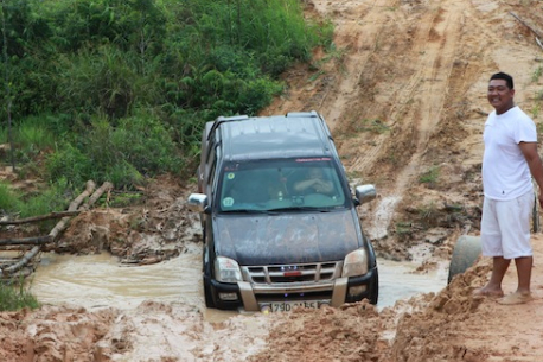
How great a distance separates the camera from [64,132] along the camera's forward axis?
16887 mm

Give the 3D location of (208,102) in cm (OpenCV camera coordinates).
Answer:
(-120, -149, 1749)

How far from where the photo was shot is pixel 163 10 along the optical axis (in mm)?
19204

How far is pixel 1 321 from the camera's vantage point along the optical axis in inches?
305

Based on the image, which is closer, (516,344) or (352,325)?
(516,344)

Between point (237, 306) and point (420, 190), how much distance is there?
224 inches

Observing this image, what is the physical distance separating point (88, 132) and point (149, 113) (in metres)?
1.20

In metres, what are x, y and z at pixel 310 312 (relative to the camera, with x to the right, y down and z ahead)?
(0.33, 1.14, 8.08)

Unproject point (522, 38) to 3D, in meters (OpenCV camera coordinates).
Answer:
(5.17, -2.94, 19.32)

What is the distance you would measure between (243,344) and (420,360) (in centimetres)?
167

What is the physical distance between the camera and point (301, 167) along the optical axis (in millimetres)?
9868

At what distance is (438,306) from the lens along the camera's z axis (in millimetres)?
7484

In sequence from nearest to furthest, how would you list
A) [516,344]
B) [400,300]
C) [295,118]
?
[516,344], [400,300], [295,118]

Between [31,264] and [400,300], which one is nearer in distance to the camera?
[400,300]

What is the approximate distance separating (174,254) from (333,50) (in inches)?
344

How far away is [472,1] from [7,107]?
11.0 meters

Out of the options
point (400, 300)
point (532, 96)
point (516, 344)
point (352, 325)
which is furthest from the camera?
point (532, 96)

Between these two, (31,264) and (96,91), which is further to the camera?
(96,91)

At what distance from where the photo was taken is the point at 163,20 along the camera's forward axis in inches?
750

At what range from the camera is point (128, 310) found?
880 centimetres

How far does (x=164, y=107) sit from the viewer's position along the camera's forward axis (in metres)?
17.3

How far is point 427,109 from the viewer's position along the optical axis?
17.0 metres

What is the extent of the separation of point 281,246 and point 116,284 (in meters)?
3.11
